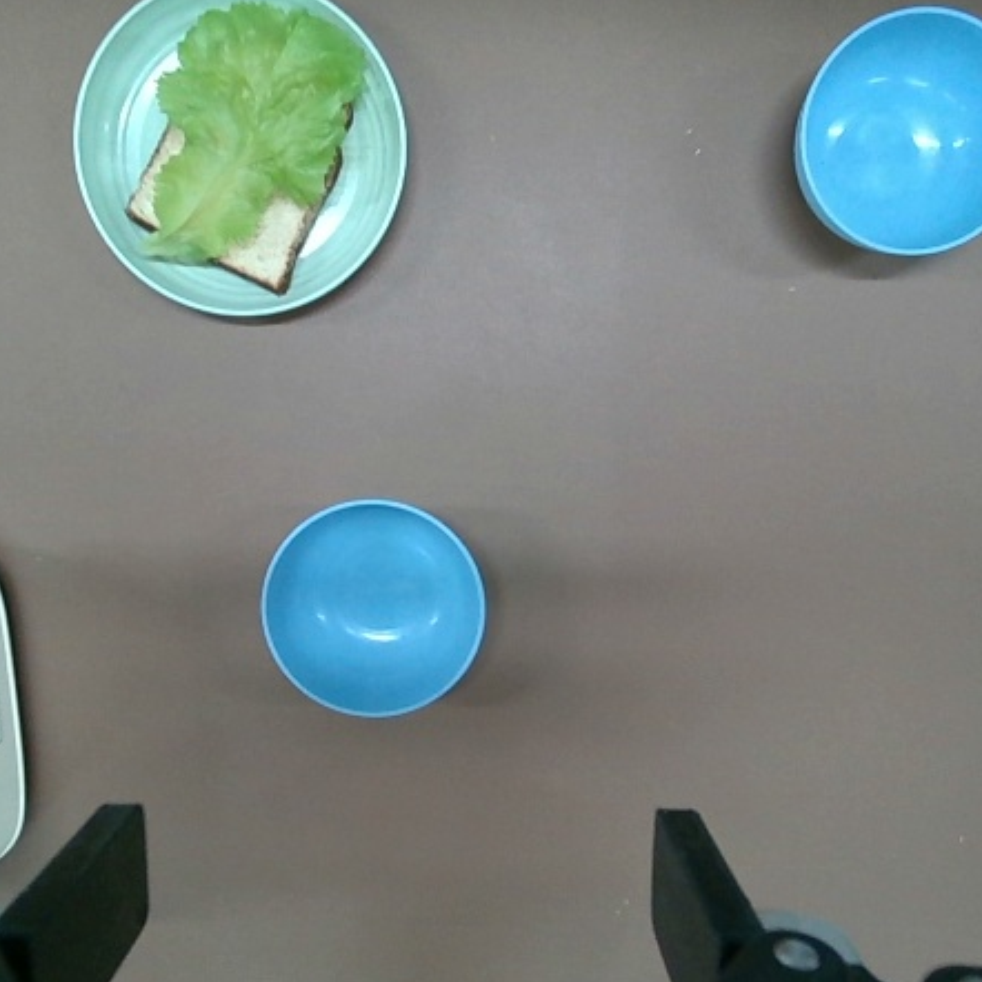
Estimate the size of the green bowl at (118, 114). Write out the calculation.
Physical size ≈ 19.9 cm
Opposite edges: (118, 23), (360, 265)
Size in the image = √((360 − 118)² + (265 − 23)²) = 342 px
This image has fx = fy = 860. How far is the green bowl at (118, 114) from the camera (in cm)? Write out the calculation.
Depth = focal length × physical size ÷ size in the image = 860 × 19.9 ÷ 342 = 50.0 cm
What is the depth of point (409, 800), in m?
0.59
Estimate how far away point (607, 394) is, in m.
0.55
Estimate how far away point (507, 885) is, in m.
0.60
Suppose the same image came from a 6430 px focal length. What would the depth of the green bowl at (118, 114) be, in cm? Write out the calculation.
Depth = focal length × physical size ÷ size in the image = 6430 × 19.9 ÷ 342 = 374.1 cm
